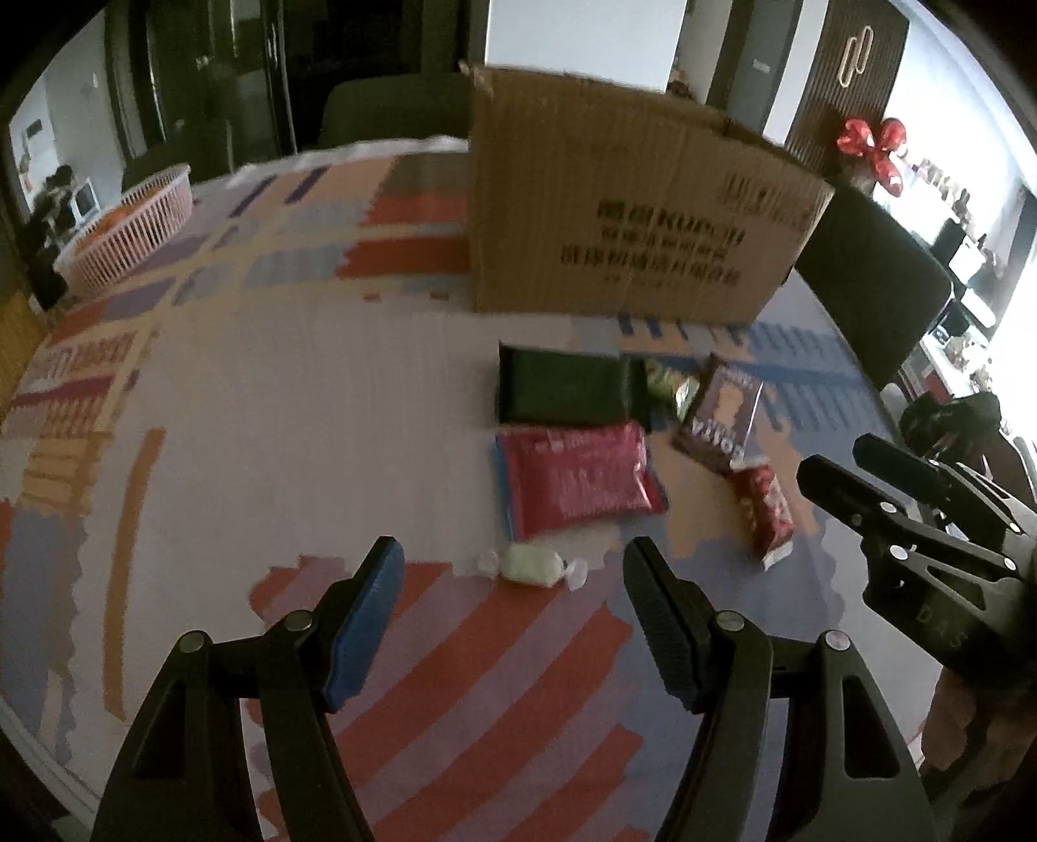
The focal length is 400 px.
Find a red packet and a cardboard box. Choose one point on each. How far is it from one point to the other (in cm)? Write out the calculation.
Red packet: at (563, 478), depth ≈ 18.6 cm
Cardboard box: at (614, 200), depth ≈ 18.5 cm
Offset in the image plane ≈ 15.3 cm
Depth offset = 18.6 - 18.5 = 0.1 cm
Total distance = √(offset in the image plane² + depth offset²) = √(15.3² + 0.1²) = 15.3 cm
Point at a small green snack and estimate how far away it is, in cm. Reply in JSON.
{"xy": [545, 387], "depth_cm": 21.5}
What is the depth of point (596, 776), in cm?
12.5
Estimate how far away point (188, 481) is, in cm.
17.7
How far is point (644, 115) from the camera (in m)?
0.138
